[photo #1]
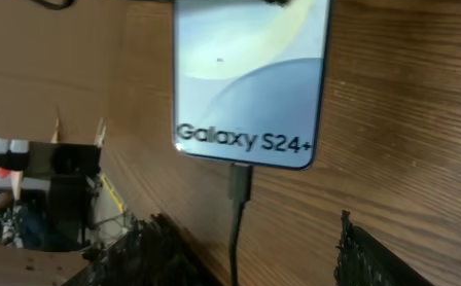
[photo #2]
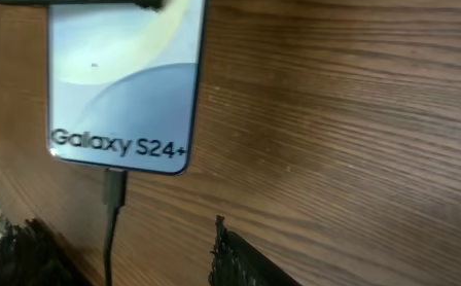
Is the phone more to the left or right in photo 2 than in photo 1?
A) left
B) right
A
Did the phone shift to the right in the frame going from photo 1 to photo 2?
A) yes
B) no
B
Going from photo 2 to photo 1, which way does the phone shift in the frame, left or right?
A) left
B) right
B
